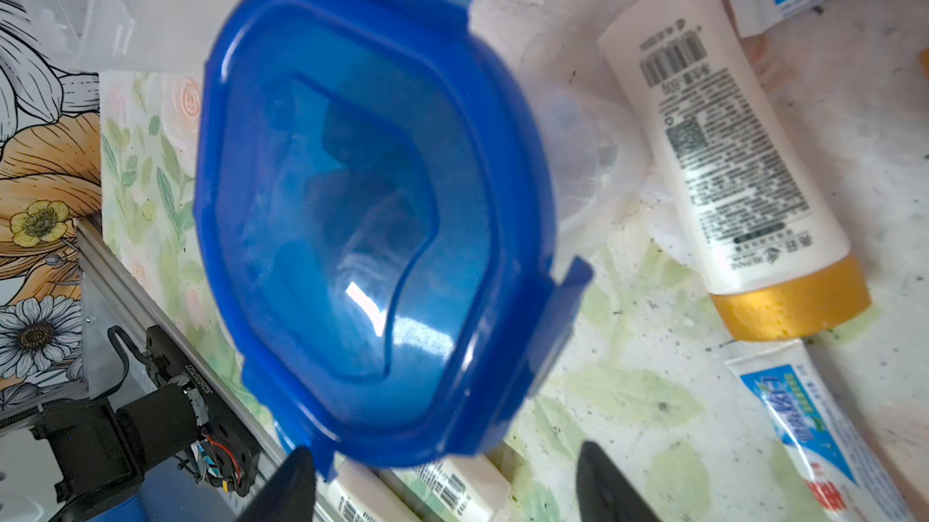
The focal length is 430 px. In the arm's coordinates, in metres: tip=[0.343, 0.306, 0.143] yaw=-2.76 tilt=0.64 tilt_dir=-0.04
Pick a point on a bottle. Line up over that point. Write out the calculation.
Bottle: pixel (780, 267)
Where the gripper would land: (602, 282)
Offset right in the image ≈ 0.062 m
Offset up in the image ≈ 0.025 m
Image right, in the arm's axes = (cos(yaw), sin(yaw)) = (cos(-2.76), sin(-2.76)) = (-0.928, -0.372)
Image up, in the arm's axes = (-sin(yaw), cos(yaw)) = (0.372, -0.928)
Move = offset right * image right + offset up * image up = 0.062 * (-0.928, -0.372) + 0.025 * (0.372, -0.928) = (-0.048, -0.046) m
New position = tip + move = (0.343, 0.306) + (-0.048, -0.046) = (0.295, 0.260) m
Distance to move = sqrt((-0.048)^2 + (-0.046)^2) = 0.066 m
Already lined up (within 0.02 m)? 0.066 >= 0.02, so no
